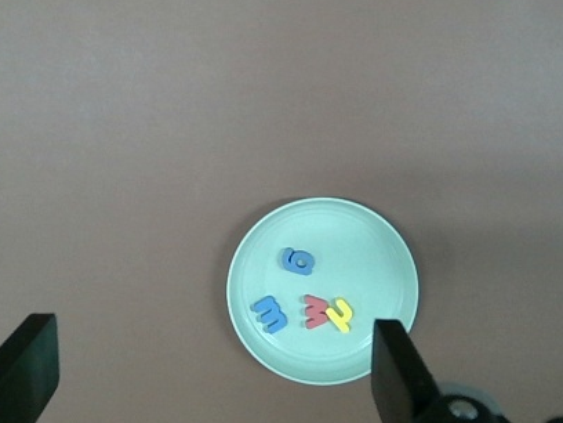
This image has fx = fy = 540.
Q: Sideways, where's the round pale mint-green plate near (363,264) compared to the fingertips (cm)?
A: Right 13.2 cm
Q: What is the projected distance from the fingertips to the round pale mint-green plate near (363,264) along the approach direction (cm)?
A: 40.5 cm
